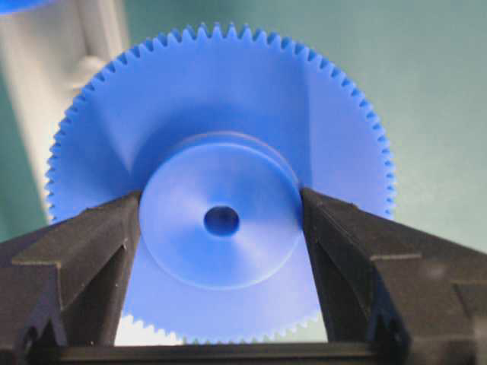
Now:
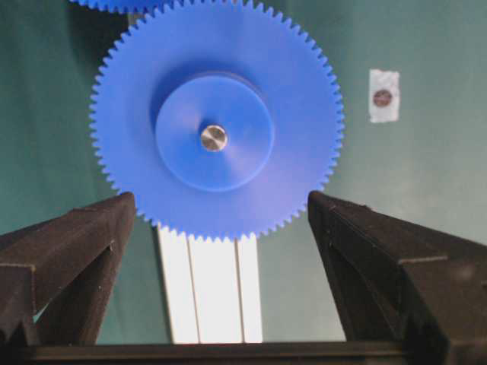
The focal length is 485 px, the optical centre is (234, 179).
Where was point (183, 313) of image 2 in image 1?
hidden
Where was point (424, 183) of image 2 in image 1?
hidden
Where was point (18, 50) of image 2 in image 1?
out of view
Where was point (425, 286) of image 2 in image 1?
on the gripper
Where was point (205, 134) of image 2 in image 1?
moved
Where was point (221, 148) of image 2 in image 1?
moved
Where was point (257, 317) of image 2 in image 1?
hidden
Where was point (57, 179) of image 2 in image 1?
out of view
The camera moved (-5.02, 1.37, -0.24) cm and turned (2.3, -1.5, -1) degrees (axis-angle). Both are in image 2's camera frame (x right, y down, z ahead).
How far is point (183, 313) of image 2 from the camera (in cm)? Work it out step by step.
Match in image 1: hidden, so can't triangulate
Depth by eye ≈ 34.2 cm
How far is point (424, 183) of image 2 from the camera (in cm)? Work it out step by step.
Match in image 1: hidden, so can't triangulate
Depth by eye ≈ 31.1 cm
